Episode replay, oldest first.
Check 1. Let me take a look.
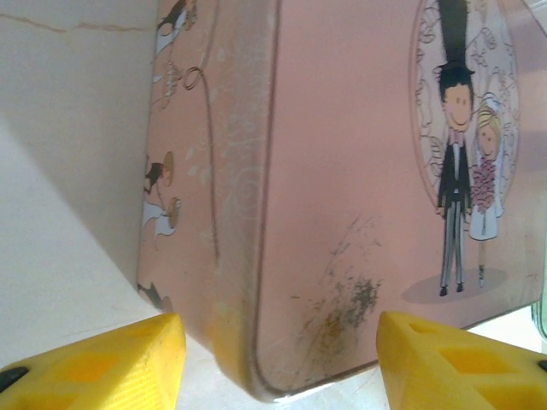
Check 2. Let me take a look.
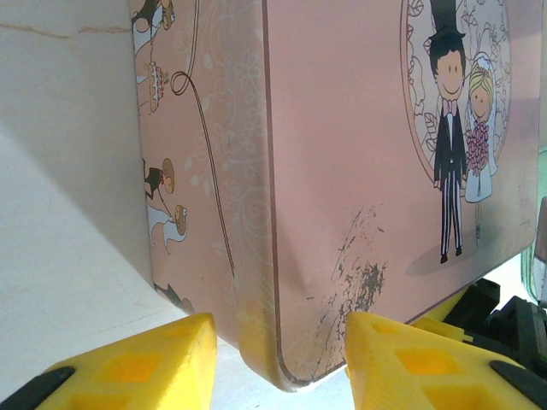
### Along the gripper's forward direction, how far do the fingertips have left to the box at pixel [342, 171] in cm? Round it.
2 cm

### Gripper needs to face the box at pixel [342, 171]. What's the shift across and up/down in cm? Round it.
Right: 2 cm, then up: 4 cm

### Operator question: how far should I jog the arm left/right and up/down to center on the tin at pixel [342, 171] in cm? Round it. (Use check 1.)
Right: 2 cm, then up: 4 cm

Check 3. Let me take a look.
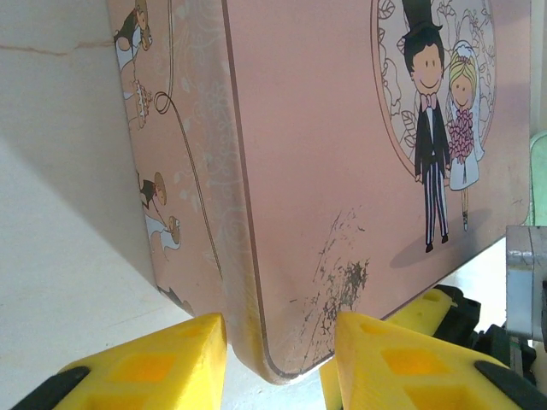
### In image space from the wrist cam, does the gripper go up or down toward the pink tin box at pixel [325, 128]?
Up

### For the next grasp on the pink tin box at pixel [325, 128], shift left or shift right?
Right

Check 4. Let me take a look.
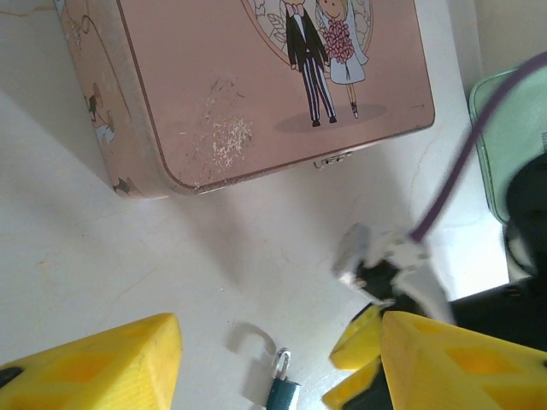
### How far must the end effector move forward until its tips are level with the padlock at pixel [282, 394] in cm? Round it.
10 cm

